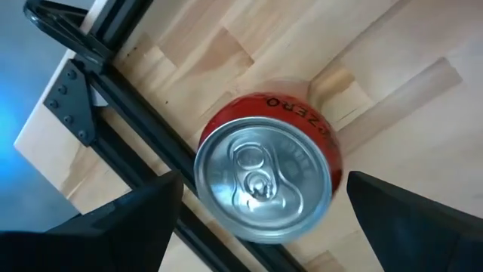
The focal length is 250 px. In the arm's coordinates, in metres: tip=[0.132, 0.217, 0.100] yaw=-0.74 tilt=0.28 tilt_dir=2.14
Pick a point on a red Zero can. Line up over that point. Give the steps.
Red Zero can: at (263, 181)
Where the gripper would land: (266, 180)
Offset right in the picture ≈ 0.003 m
Offset up in the picture ≈ 0.009 m
Picture right, in the arm's axes = (cos(yaw), sin(yaw)) = (cos(-0.74), sin(-0.74)) = (0.738, -0.674)
Picture up, in the arm's axes = (-sin(yaw), cos(yaw)) = (0.674, 0.738)
Move = offset right × picture right + offset up × picture up = 0.003 × (0.738, -0.674) + 0.009 × (0.674, 0.738) = (0.008, 0.005) m
Target = tip + move = (0.132, 0.217) + (0.008, 0.005) = (0.140, 0.222) m
Distance to move = √(0.008² + 0.005²) = 0.009 m
Lined up before the move (within 0.02 m)? 0.009 < 0.02, so yes
